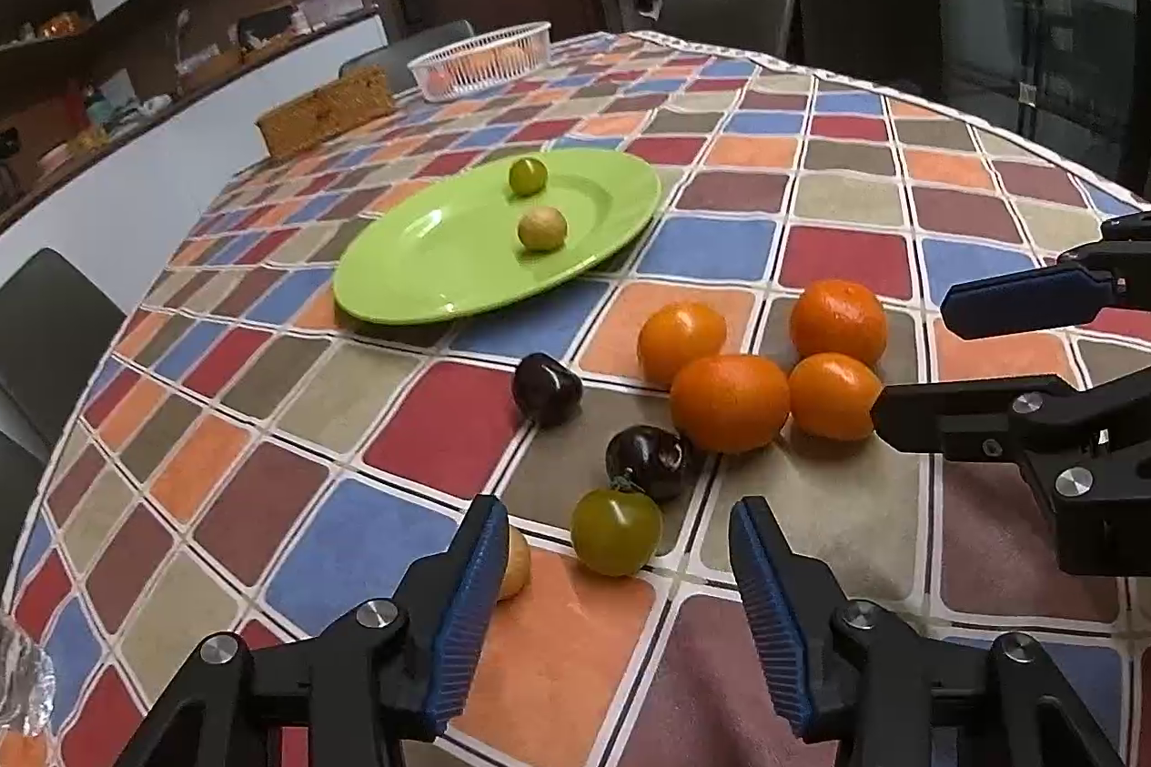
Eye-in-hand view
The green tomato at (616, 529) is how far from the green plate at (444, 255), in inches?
About 10.0 inches apart.

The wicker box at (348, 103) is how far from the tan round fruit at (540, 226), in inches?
About 31.2 inches apart.

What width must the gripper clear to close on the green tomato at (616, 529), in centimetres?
The green tomato at (616, 529): about 2.7 centimetres.

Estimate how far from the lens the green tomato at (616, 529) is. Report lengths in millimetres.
It's 158 millimetres away.

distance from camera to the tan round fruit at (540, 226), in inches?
Approximately 12.2 inches.

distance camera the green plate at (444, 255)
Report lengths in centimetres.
The camera is 35.2 centimetres from the green plate at (444, 255).

